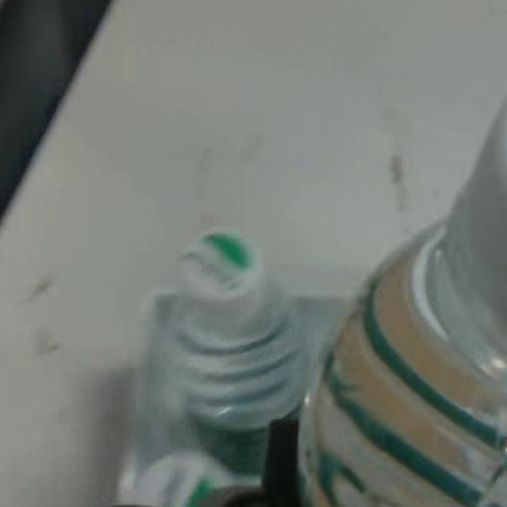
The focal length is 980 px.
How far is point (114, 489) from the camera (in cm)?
49.8
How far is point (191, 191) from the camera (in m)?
0.587
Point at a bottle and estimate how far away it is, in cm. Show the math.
Location: (238, 362)
Edge pixels: (170, 352), (305, 352)
Span in the image = 305 - 170 = 135 px
Physical span: about 5.7 cm
Distance from the camera = focal length * physical span / span in the image = 980 * 5.7 / 135 = 41.4 cm
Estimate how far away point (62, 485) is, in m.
0.501
